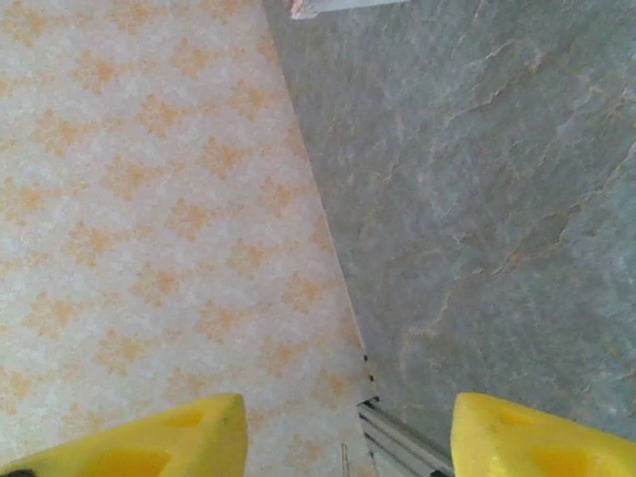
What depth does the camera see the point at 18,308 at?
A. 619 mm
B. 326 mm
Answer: A.
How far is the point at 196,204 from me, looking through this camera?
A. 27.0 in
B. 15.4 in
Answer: A.
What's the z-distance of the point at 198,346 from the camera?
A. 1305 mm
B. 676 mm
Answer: B.
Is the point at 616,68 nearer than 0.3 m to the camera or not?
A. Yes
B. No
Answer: A.
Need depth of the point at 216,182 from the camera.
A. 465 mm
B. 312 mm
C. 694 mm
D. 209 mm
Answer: C.
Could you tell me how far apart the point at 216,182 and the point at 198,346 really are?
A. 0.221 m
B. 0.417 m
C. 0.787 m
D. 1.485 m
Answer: A.
